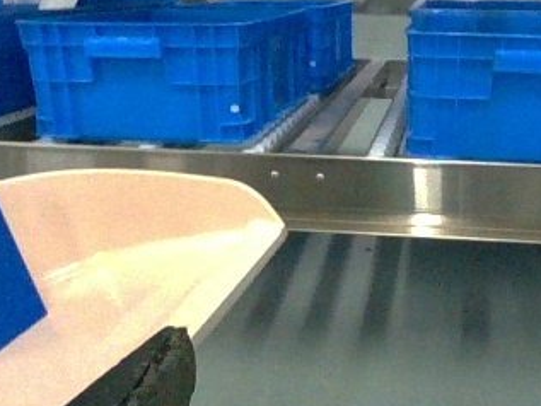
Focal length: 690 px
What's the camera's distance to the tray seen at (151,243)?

42.0 centimetres

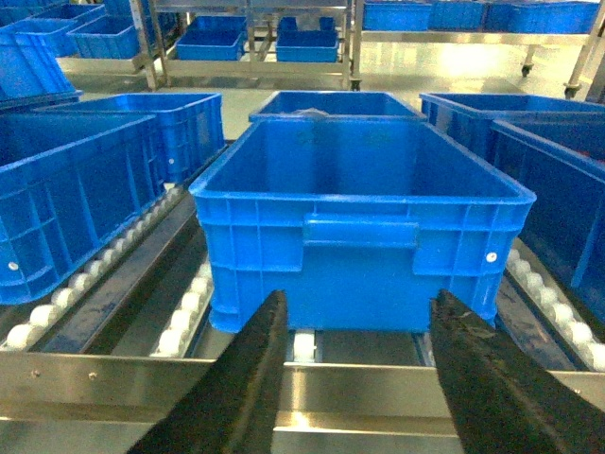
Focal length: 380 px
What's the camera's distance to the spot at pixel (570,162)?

49.0 centimetres

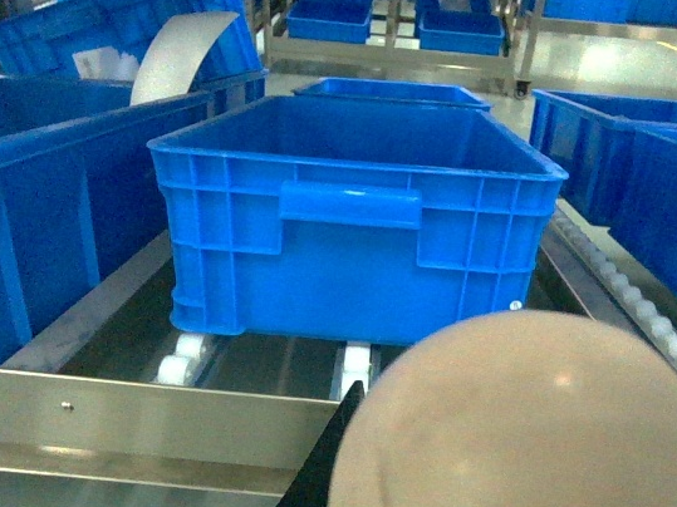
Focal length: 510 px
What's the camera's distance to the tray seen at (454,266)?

39.1 centimetres

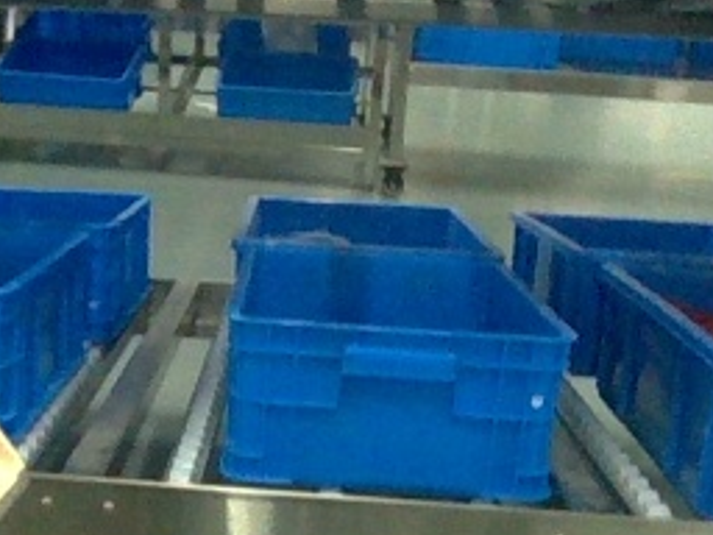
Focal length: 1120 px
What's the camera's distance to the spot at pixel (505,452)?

110.0 centimetres

